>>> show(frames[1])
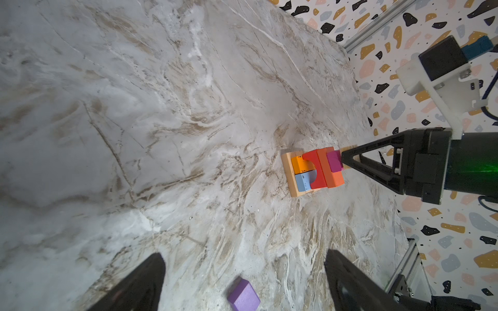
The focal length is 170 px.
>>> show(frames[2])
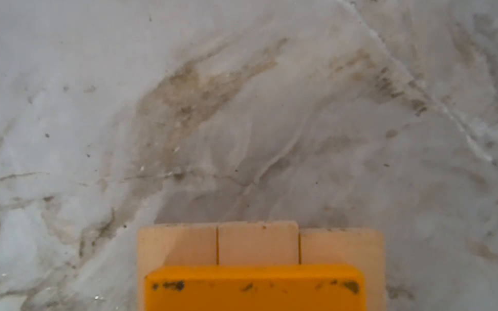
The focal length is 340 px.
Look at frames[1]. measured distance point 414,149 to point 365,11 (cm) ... 66.3
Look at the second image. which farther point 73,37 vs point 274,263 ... point 73,37
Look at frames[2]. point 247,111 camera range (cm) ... 12.0
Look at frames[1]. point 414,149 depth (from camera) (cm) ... 18.1
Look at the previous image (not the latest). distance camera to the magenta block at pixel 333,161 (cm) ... 26.9
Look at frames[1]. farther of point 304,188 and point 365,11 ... point 365,11
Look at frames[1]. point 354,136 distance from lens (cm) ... 54.2
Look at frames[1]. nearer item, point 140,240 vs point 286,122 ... point 140,240
